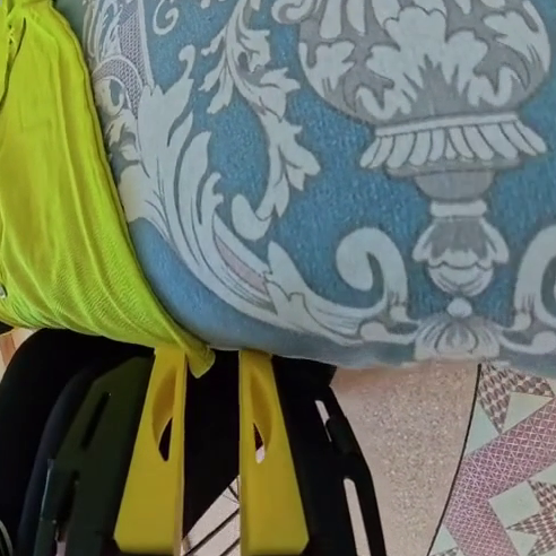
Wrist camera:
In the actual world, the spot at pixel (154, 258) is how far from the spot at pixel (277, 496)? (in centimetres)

10.3

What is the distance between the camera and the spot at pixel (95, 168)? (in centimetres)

14.0

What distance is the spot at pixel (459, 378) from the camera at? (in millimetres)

509

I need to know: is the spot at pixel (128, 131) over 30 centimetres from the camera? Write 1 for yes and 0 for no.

0

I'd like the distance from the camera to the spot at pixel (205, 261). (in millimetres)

112

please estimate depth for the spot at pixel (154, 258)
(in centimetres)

12.7

